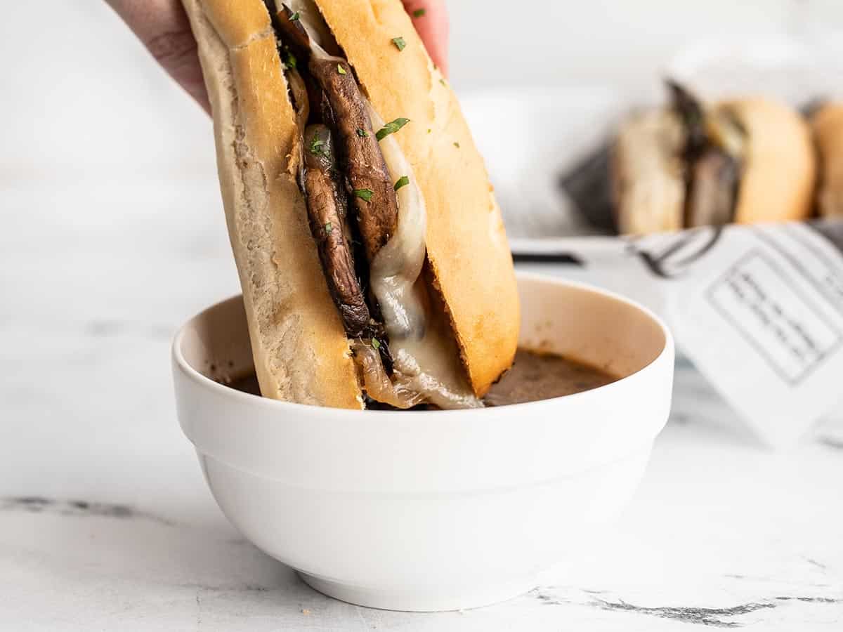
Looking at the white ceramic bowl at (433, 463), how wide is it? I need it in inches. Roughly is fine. 4 inches.
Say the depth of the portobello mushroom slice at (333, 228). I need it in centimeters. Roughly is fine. 36 centimeters.
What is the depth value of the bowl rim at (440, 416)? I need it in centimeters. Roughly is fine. 34 centimeters.
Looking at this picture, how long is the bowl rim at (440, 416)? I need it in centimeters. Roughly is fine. 12 centimeters.
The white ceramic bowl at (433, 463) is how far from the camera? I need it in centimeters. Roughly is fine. 34 centimeters.
